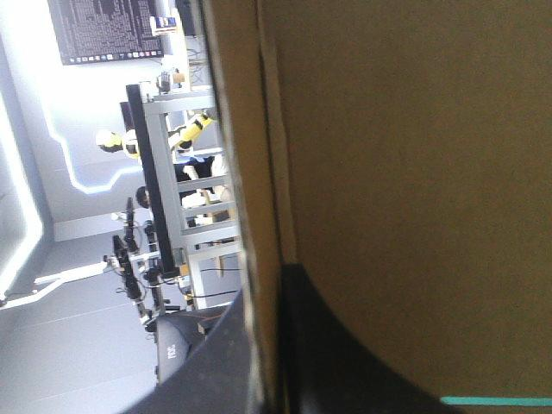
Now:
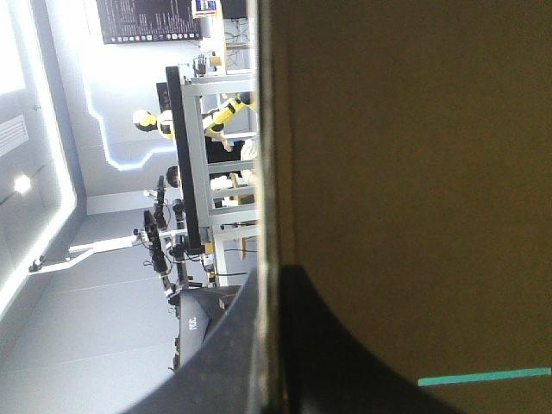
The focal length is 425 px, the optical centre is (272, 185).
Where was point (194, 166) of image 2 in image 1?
[162, 186]
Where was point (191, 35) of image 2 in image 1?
[153, 53]
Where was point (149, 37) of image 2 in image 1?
[109, 56]
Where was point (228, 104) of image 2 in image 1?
[195, 121]
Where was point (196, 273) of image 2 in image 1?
[172, 296]
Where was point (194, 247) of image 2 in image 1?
[168, 269]
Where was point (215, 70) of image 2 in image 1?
[179, 87]
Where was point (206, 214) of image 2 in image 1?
[179, 234]
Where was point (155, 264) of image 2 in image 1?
[129, 290]
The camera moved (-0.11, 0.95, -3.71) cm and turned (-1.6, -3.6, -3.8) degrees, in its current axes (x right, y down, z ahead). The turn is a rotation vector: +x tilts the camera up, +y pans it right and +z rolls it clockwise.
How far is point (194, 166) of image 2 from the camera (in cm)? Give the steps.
In image 1: (162, 186)
Lens distortion: small
Corrected for the turn = (162, 186) rotated by (1.6, 3.6, 3.8) degrees = (191, 168)
Disparity in x = 191 - 194 = -3 px, too small to triangulate
Estimated depth ≈ 182.0 cm
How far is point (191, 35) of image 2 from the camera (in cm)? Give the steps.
In image 1: (153, 53)
Lens distortion: small
Corrected for the turn = (153, 53) rotated by (1.6, 3.6, 3.8) degrees = (190, 35)
Disparity in x = 190 - 191 = -1 px, too small to triangulate
Estimated depth ≈ 470.0 cm
